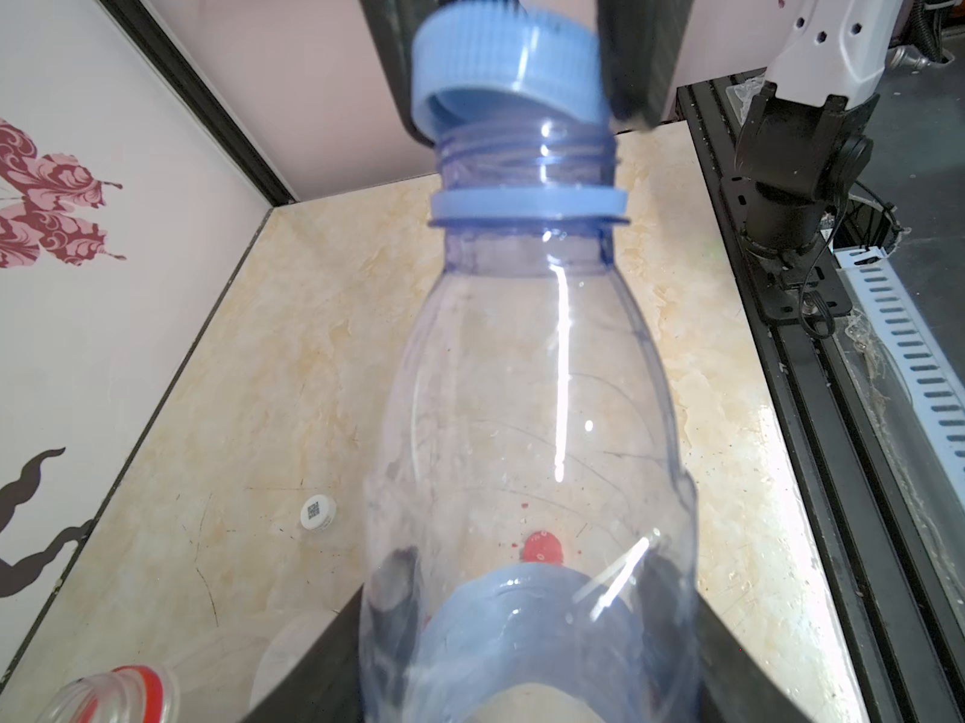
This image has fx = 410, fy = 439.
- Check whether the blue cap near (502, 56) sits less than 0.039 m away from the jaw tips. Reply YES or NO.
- NO
